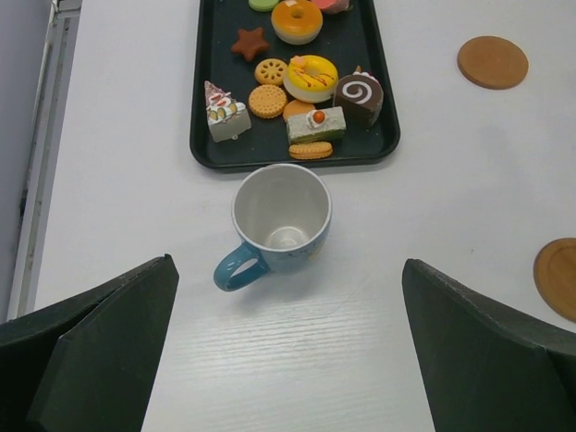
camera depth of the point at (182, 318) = 0.40 m
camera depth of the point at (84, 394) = 0.09 m
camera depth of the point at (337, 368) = 0.37 m
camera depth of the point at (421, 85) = 0.51 m
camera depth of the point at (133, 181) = 0.47 m
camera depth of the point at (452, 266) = 0.40 m
